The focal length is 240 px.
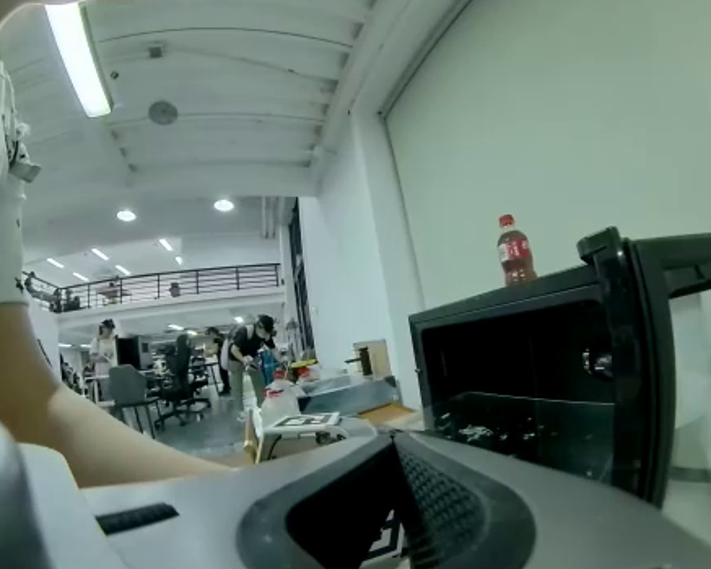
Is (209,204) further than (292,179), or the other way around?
(209,204)

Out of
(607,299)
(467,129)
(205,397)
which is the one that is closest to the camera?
(607,299)

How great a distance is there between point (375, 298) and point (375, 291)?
3.9 cm

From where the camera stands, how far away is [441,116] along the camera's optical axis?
1136mm

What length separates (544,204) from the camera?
67.7 centimetres

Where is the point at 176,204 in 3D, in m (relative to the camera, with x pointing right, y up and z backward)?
(-3.362, 1.564, -4.163)

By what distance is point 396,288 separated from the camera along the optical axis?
135.3 centimetres

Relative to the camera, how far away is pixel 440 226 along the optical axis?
120.6 centimetres

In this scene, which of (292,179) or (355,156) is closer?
(355,156)

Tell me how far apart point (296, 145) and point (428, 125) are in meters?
1.559

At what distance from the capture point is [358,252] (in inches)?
66.23

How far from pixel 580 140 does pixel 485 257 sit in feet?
1.824

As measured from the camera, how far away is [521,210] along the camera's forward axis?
0.764 meters

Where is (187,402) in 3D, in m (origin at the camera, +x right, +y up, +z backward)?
(-2.438, -1.583, -2.971)

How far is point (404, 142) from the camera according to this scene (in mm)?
1481

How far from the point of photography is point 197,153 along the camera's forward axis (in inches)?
84.51

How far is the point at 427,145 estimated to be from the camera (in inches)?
50.11

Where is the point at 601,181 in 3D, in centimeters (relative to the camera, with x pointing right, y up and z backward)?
(68.6, 32.9, -48.6)

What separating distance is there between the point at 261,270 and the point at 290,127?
129.90 inches

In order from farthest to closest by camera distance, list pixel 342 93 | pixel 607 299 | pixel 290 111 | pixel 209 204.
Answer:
pixel 209 204 → pixel 290 111 → pixel 342 93 → pixel 607 299

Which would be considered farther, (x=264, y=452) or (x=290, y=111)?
(x=290, y=111)

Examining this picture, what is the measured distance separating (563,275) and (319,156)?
98.30 inches

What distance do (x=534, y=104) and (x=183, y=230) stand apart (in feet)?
17.249
